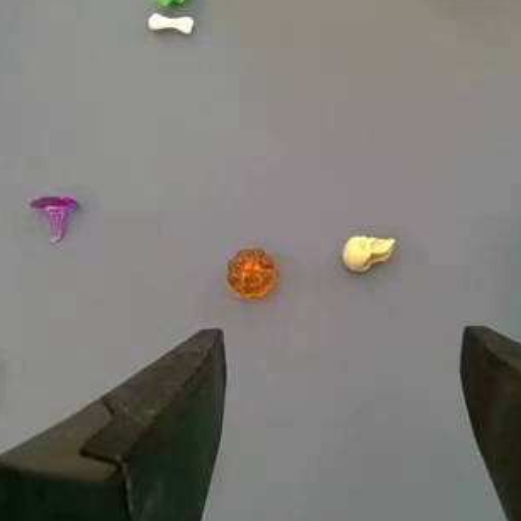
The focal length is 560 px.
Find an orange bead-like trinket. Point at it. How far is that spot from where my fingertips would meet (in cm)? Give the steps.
Where the fingertips would meet: at (344, 363), depth ≈ 10.9 cm
Orange bead-like trinket: at (250, 268), depth ≈ 25.8 cm
Forward = object depth - fingertip depth = 25.8 - 10.9 = 14.9 cm
Right of the fingertips ≈ -3.0 cm
Down from the fingertips ≈ -1.8 cm
Total distance = √(forward² + right² + down²) = √(14.9² + (-3.0)² + (-1.8)²) = 15.3 cm
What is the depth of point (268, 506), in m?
0.235
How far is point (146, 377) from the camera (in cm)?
8.3
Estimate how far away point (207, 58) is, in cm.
30.7
